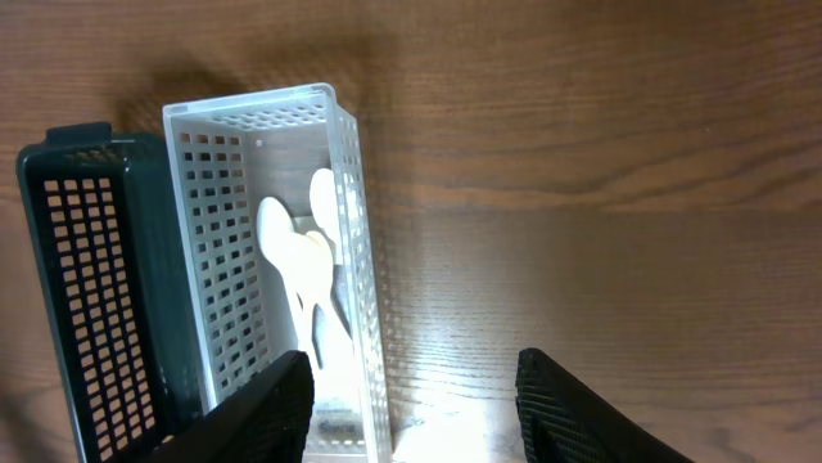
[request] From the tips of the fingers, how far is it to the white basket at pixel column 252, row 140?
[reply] 322 mm in a straight line.
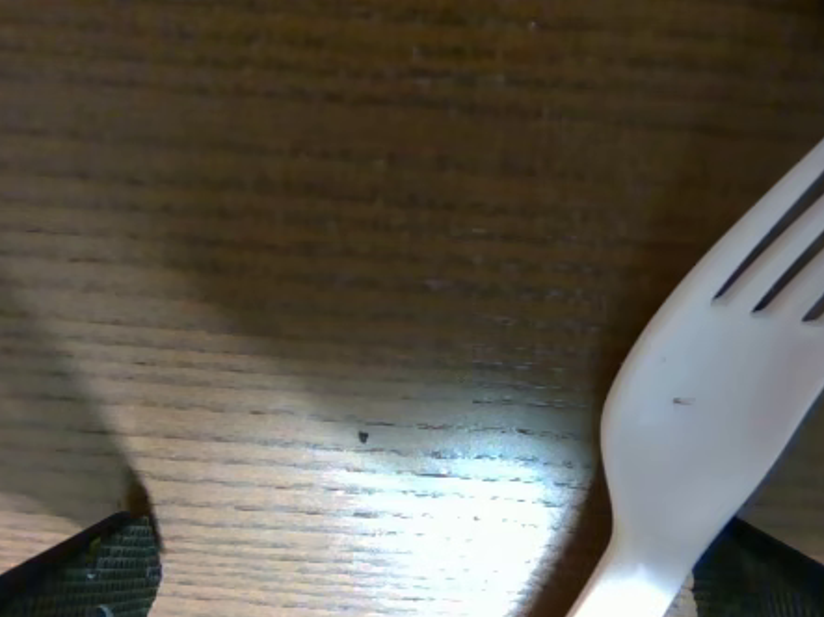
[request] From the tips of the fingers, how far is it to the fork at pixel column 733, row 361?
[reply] 55 mm in a straight line.
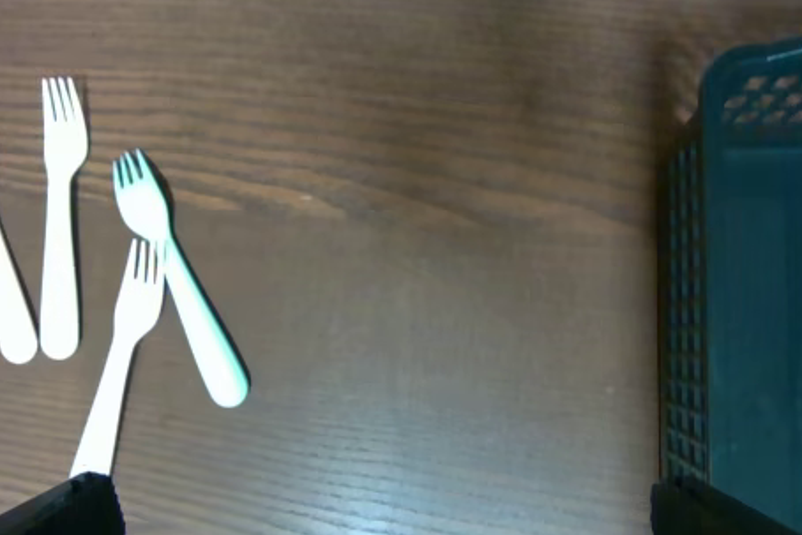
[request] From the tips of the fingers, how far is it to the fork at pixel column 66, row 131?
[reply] 337 mm in a straight line.
